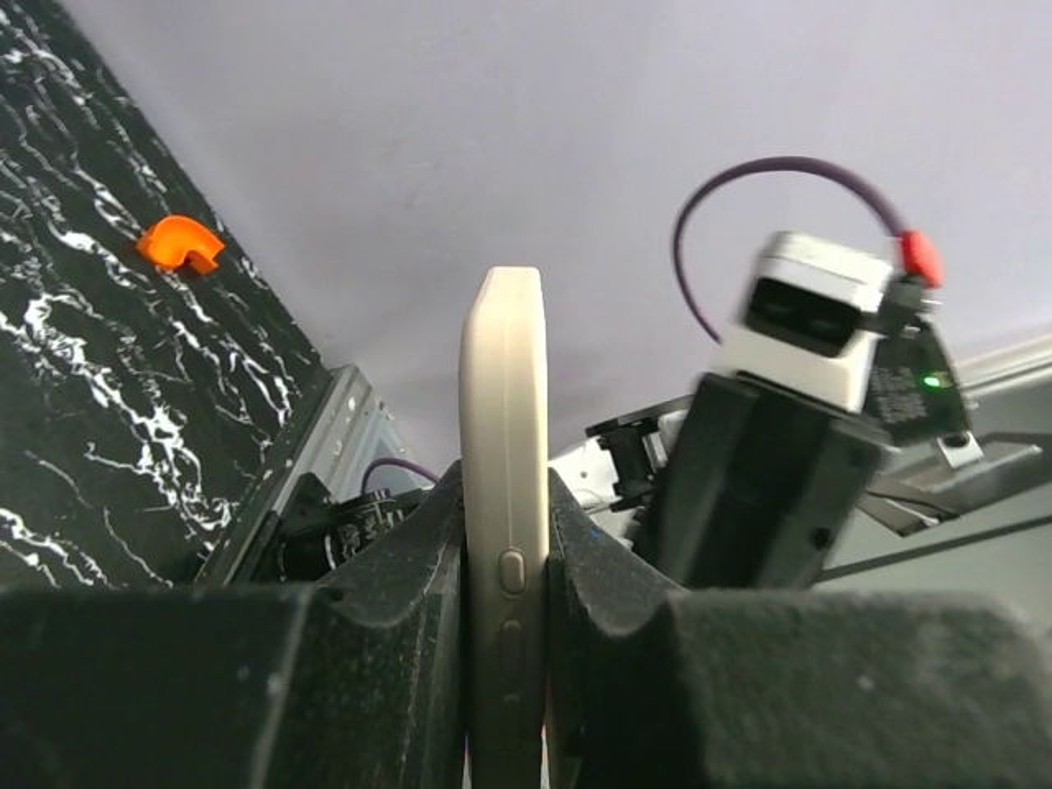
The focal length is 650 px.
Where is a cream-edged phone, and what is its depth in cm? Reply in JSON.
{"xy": [502, 346], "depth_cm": 9.4}
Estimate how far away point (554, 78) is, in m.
0.577
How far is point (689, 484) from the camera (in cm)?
25.0
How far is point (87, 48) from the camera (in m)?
0.565
